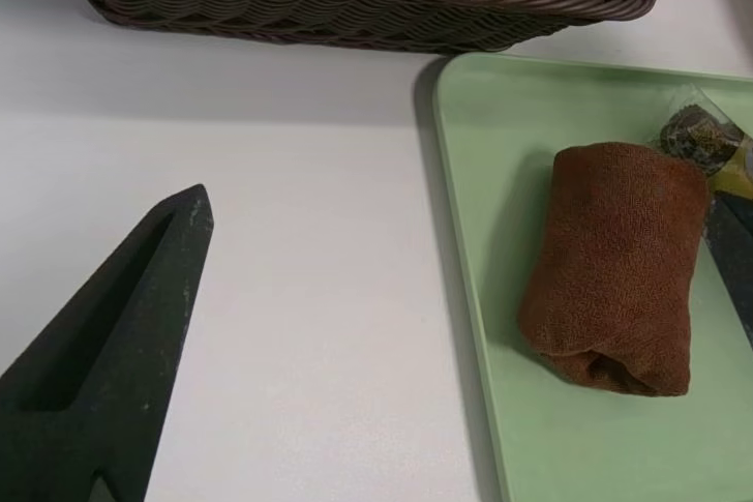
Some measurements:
Question: What's the minimum gripper opening that fits around the dark brown terry towel in centimeters? A rough figure will do. Reply in plain English.
Answer: About 7 centimetres, judging by the image.

Question: Please tell me how long the dark brown terry towel is. Report lengths in centimeters. A rough figure will do. Reply in plain English.
Answer: Best guess, 12 centimetres.

Question: How far back from the lens is the dark brown terry towel in centimeters? A rough figure will do. Reply in plain English.
Answer: Looks like 30 centimetres.

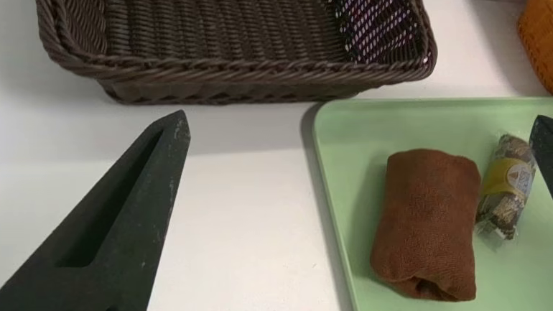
Question: How far back from the lens is the dark brown terry towel in centimeters? A rough figure will do. Reply in plain English.
Answer: Looks like 35 centimetres.

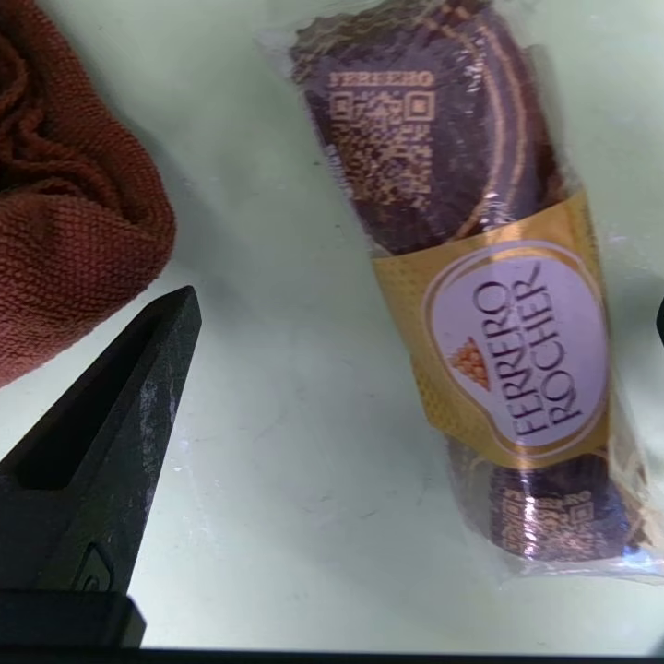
Question: How far back from the lens is the food packet in centimeters? A rough figure will do. Reply in plain English.
Answer: Looks like 9 centimetres.

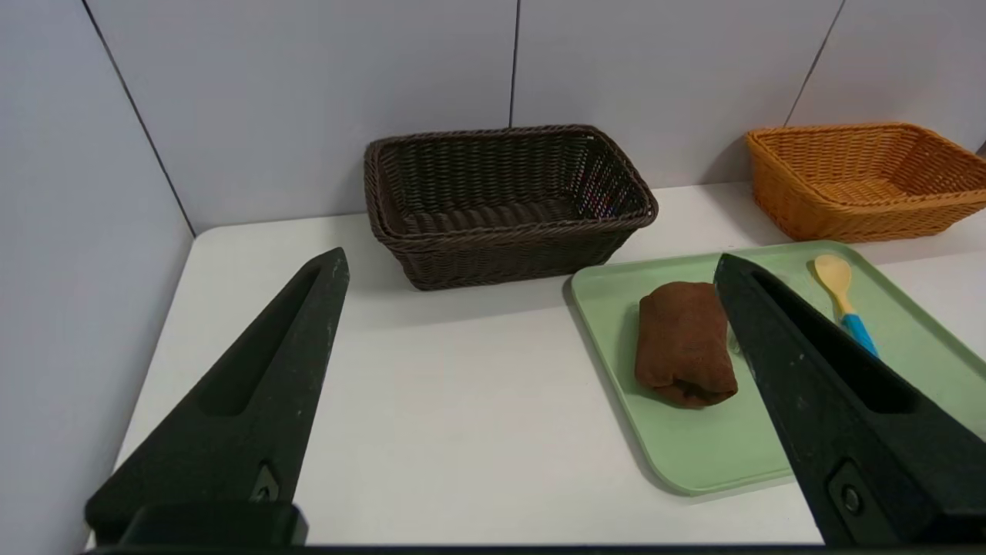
Question: How far back from the lens is the dark brown terry towel in centimeters? A rough figure will do. Reply in plain English.
Answer: Looks like 43 centimetres.

